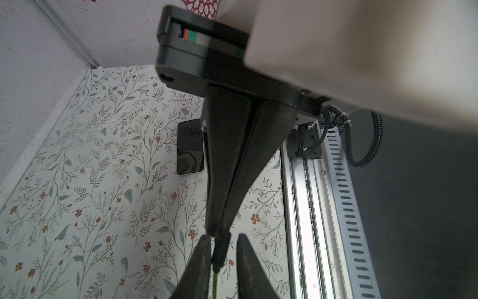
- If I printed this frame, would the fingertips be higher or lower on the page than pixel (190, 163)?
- In the frame, the fingertips appear lower than pixel (190, 163).
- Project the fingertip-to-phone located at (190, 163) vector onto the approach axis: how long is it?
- Roughly 0.281 metres.
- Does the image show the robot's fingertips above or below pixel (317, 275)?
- The robot's fingertips appear above pixel (317, 275) in the image.
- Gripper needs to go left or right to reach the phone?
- I'd say left.
